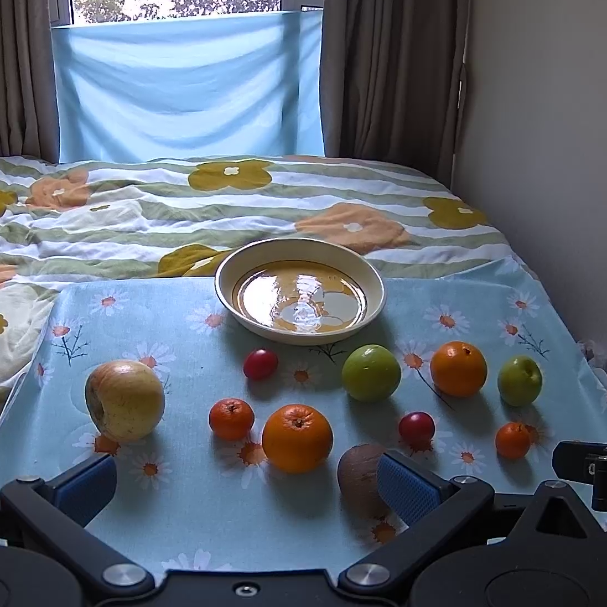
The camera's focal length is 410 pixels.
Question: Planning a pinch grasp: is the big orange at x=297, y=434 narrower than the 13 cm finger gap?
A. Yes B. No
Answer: A

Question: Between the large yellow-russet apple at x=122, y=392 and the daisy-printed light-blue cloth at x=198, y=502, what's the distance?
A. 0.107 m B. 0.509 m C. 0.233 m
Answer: A

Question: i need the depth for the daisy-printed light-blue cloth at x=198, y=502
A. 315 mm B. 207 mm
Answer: A

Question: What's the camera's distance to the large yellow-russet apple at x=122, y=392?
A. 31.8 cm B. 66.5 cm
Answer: A

